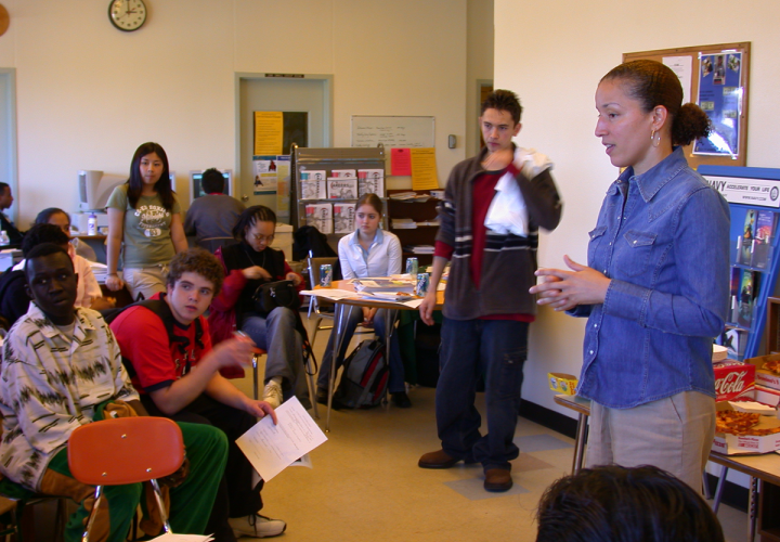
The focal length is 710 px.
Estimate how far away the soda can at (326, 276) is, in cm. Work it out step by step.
Edge pixels: (325, 263), (326, 286)
Real size ~ 13.7 cm
Size in the image = sqrt((326 - 325)**2 + (286 - 263)**2) = 23 px
Distance = focal length * real size / size in the image = 710 * 13.7 / 23 = 422.9 cm
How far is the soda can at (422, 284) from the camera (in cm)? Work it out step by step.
Edge pixels: (423, 272), (421, 297)
Real size ~ 13.8 cm
Size in the image = sqrt((423 - 421)**2 + (297 - 272)**2) = 25 px
Distance = focal length * real size / size in the image = 710 * 13.8 / 25 = 391.9 cm
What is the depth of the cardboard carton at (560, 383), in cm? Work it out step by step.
Edge pixels: (547, 376), (577, 381)
Real size ~ 12.4 cm
Size in the image = sqrt((577 - 547)**2 + (381 - 376)**2) = 30 px
Distance = focal length * real size / size in the image = 710 * 12.4 / 30 = 293.5 cm
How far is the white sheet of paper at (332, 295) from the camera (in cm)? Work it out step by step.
Edge pixels: (300, 293), (358, 295)
Real size ~ 32.7 cm
Size in the image = sqrt((358 - 300)**2 + (295 - 293)**2) = 58 px
Distance = focal length * real size / size in the image = 710 * 32.7 / 58 = 400.3 cm
